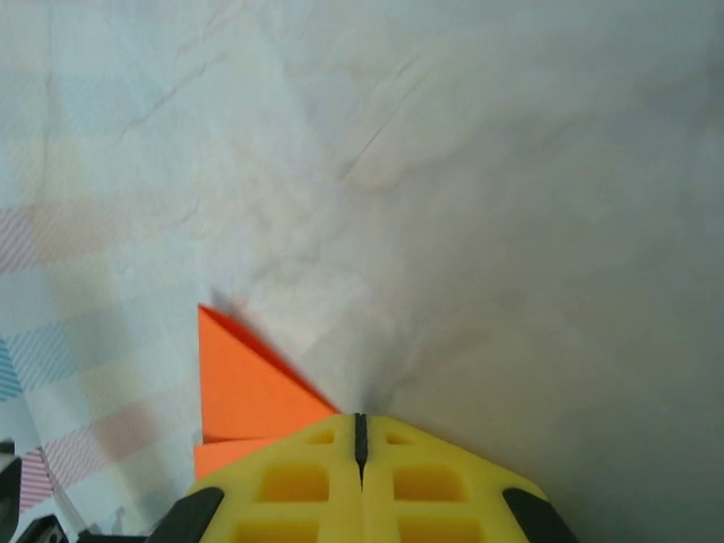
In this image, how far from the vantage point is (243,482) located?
2.54 inches

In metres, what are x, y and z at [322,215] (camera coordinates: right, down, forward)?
(-0.007, -0.011, 0.086)

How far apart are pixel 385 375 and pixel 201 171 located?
0.227 feet

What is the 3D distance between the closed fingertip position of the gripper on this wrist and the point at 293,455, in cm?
2.4

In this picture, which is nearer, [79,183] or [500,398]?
[500,398]

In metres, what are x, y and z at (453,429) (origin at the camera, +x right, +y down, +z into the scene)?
(0.017, 0.028, 0.078)

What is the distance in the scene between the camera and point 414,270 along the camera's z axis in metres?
0.07

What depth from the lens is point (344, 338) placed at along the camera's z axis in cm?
9.2

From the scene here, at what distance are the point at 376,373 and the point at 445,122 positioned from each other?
0.05 meters

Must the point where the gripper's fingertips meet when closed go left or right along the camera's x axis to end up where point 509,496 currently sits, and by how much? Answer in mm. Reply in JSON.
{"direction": "right", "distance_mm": 19}

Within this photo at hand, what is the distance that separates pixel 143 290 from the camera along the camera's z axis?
0.17 m

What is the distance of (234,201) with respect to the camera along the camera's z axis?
106mm

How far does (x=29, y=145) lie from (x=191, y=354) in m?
0.16

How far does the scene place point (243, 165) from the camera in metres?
0.10

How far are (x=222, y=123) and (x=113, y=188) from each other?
8.0cm

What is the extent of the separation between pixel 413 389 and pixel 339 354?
0.02 metres

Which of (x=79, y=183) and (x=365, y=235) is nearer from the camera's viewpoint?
(x=365, y=235)

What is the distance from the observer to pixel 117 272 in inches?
7.13

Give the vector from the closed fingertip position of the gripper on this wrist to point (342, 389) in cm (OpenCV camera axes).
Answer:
(-0.5, -0.9, 0.5)

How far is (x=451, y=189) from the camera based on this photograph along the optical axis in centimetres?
6.5

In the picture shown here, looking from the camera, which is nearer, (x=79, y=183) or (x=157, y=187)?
(x=157, y=187)

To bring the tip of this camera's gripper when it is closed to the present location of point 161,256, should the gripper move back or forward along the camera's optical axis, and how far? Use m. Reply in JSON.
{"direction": "forward", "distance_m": 0.053}

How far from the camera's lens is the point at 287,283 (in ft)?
0.33

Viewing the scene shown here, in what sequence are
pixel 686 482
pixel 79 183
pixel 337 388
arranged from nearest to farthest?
1. pixel 686 482
2. pixel 337 388
3. pixel 79 183

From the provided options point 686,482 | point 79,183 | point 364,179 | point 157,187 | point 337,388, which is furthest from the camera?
point 79,183

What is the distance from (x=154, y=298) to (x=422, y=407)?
11.7cm

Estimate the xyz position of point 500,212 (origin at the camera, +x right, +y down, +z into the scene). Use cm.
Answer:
(2.0, -0.8, 6.1)
